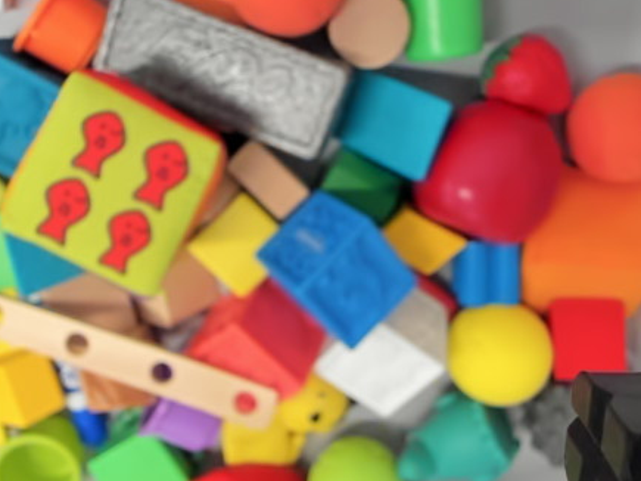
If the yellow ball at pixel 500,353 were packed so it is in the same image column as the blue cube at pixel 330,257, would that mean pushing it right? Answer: no
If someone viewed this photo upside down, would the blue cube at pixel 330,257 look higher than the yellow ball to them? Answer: no
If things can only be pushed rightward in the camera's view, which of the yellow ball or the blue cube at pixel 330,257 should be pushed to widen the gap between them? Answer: the yellow ball
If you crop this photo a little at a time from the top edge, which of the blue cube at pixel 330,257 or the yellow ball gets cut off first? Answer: the blue cube
